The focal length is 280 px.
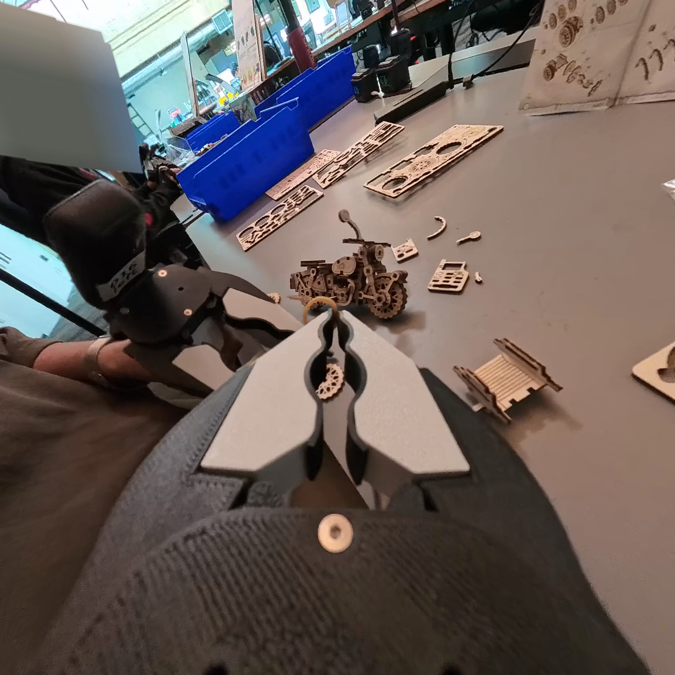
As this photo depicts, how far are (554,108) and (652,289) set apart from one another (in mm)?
279

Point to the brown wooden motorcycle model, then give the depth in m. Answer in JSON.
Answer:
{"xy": [350, 283], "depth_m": 0.244}

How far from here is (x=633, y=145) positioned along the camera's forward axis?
0.245 m

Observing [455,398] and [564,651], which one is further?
[455,398]

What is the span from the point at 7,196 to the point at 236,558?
1.356 m

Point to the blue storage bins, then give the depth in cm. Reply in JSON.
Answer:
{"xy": [256, 164], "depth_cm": 60.2}

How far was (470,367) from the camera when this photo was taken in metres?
0.187

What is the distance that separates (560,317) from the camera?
0.595 feet

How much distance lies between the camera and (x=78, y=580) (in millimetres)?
156

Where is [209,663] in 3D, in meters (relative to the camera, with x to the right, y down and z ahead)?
(-0.017, 0.043, 0.037)

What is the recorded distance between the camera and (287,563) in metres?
0.046

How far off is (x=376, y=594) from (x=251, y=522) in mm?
24

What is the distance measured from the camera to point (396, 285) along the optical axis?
0.747 feet

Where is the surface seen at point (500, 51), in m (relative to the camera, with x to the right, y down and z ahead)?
(0.307, -0.537, 0.533)

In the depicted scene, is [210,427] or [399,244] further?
[399,244]

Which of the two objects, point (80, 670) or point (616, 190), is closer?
point (80, 670)

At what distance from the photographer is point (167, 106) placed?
4.500 meters

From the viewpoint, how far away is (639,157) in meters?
0.234

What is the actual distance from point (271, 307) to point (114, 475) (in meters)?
0.172
